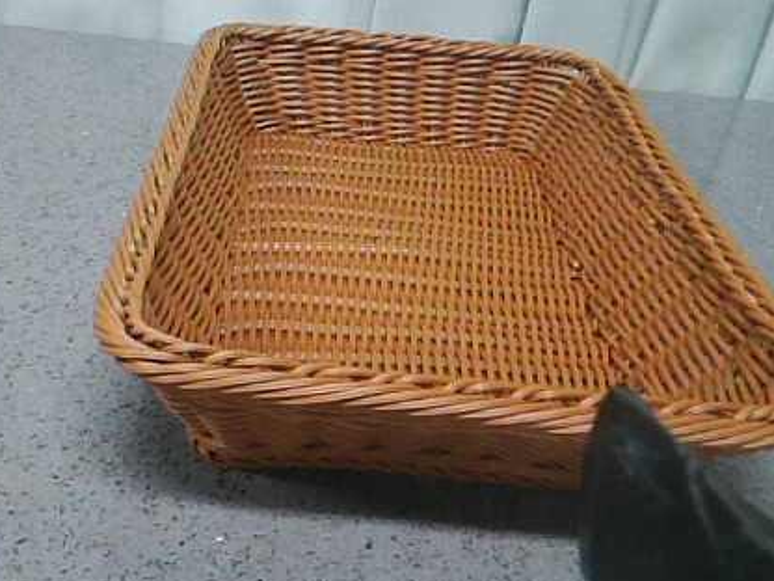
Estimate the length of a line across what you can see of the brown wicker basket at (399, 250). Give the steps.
True size ≈ 24.0 cm
Opposite edges: (120, 237), (759, 276)
Size in the image = √((759 − 120)² + (276 − 237)²) = 640 px
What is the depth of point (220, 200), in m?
0.441
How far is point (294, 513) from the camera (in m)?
0.314
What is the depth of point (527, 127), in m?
0.552
